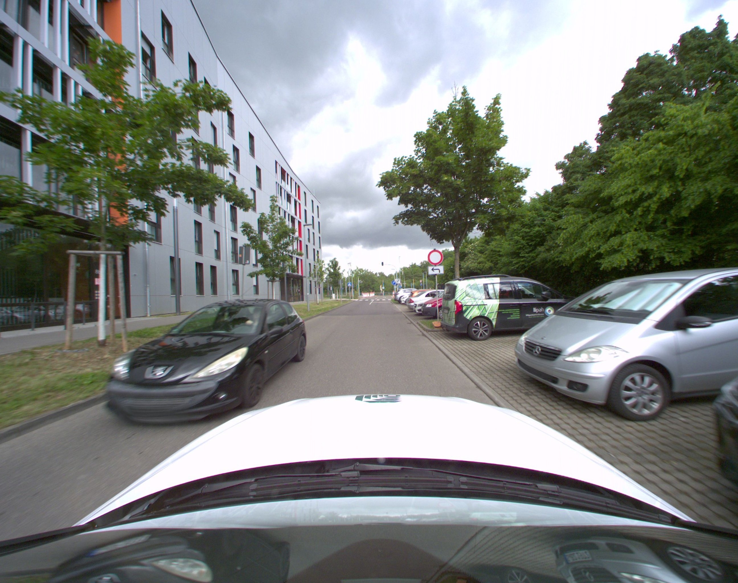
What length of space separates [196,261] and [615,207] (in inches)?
902

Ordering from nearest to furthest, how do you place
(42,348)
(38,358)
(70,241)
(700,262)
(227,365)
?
(227,365), (38,358), (42,348), (700,262), (70,241)

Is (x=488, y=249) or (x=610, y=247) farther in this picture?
(x=488, y=249)

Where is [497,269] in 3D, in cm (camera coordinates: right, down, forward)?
(1118, -186, 2497)

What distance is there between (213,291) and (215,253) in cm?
314

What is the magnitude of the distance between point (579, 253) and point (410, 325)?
7587 millimetres

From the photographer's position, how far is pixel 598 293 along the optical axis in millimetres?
4532

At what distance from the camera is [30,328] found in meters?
8.72

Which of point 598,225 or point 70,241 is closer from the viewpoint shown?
point 598,225

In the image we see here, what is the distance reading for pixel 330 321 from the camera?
14.3 metres

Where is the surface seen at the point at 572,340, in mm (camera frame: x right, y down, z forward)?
(2472, 628, 3450)

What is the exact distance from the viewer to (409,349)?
24.1 ft

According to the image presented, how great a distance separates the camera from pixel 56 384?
4.13 metres

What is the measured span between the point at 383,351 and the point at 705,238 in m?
11.4

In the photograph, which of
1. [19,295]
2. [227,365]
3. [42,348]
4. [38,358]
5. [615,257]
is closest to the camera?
[227,365]

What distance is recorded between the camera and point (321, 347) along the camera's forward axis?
7809 millimetres

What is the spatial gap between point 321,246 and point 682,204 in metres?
48.4

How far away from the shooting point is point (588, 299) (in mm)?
4433

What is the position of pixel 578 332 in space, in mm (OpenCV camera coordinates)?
(2615, 534, 3536)

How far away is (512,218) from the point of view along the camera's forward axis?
1071cm

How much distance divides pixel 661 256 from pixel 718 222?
6.28 ft

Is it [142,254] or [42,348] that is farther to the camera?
[142,254]

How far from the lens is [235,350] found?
155 inches
